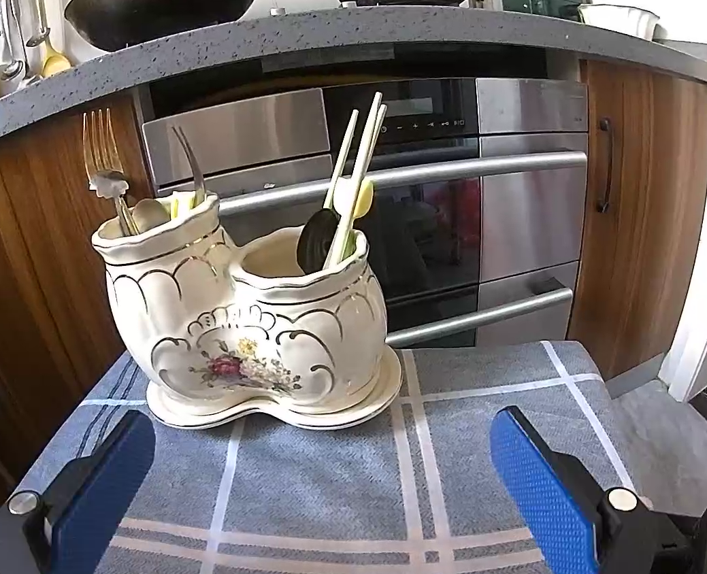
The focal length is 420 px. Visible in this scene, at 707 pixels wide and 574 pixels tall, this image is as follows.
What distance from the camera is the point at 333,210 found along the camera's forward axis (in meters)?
0.258

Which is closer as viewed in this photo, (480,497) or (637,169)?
(480,497)

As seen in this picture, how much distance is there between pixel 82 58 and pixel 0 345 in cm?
70.7

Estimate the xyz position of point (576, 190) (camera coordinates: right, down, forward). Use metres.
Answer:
(0.339, -0.147, 0.557)

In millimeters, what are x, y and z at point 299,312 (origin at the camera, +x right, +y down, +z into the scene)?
(-28, 13, 215)

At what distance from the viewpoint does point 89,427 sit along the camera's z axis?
27.6 cm

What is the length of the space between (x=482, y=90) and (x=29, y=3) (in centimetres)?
100.4

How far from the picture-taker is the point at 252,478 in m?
0.235

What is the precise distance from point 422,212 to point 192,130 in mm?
288

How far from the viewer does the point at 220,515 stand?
0.209 meters

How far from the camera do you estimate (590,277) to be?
640mm

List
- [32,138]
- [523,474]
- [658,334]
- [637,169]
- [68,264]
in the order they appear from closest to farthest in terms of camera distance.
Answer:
[523,474] → [32,138] → [68,264] → [637,169] → [658,334]

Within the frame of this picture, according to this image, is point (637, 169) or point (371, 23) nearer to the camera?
point (371, 23)

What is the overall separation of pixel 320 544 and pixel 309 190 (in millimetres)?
329

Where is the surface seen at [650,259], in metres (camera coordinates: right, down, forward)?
(0.588, -0.058, 0.675)

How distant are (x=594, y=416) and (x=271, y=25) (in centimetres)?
43.4

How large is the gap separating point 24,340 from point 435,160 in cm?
58.9

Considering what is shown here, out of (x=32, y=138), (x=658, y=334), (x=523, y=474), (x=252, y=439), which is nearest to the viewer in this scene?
(x=523, y=474)

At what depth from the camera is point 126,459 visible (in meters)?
0.087

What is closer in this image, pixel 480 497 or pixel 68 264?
pixel 480 497

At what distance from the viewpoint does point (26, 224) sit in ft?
1.245

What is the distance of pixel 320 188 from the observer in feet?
1.383

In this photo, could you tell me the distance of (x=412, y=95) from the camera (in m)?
0.447
